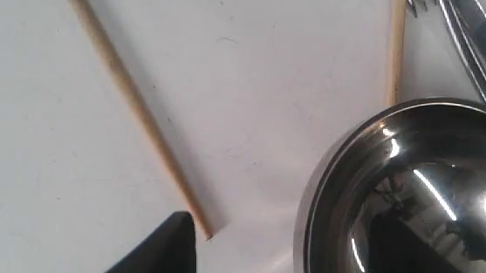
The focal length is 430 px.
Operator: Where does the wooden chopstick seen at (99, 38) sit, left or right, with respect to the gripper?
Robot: Left.
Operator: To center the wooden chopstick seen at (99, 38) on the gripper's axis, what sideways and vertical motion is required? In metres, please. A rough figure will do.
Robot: Left 0.09 m, up 0.04 m.
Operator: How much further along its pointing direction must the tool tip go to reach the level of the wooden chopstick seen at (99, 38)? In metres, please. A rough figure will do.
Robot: Roughly 0.11 m.
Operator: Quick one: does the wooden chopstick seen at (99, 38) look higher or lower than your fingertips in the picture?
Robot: Higher.
